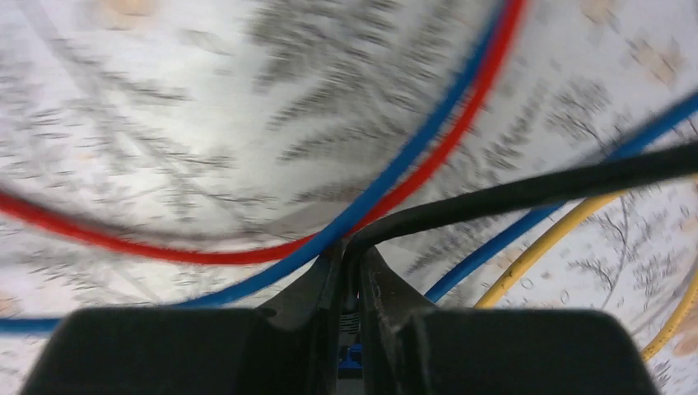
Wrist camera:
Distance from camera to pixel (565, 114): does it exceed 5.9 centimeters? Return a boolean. true
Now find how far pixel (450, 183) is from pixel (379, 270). approximately 5.7 centimeters
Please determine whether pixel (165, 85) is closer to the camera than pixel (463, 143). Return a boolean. true
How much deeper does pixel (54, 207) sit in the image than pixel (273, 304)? approximately 4.1 centimeters
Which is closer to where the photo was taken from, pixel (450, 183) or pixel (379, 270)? pixel (379, 270)
